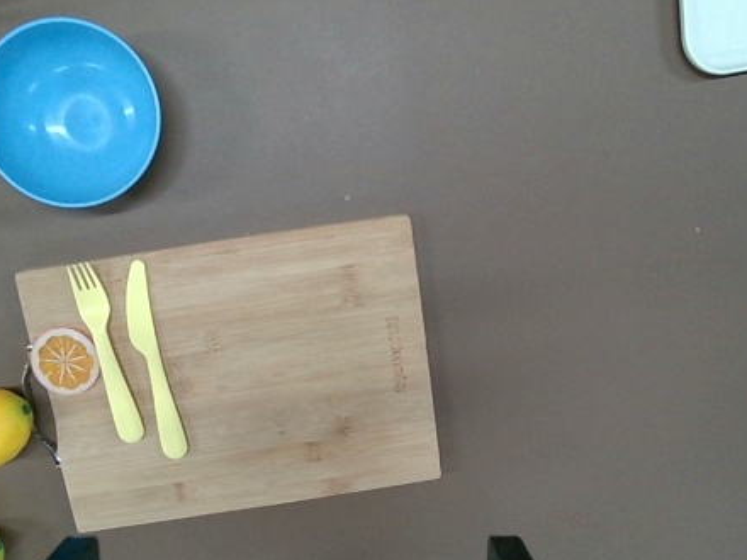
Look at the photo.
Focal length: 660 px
Which is physically smaller: the orange seen at [65, 364], or the cutting board seen at [291, 333]?

The orange.

In the picture, would the orange seen at [65, 364] be moved right or left to get to the cutting board seen at [291, 333]?

Right.

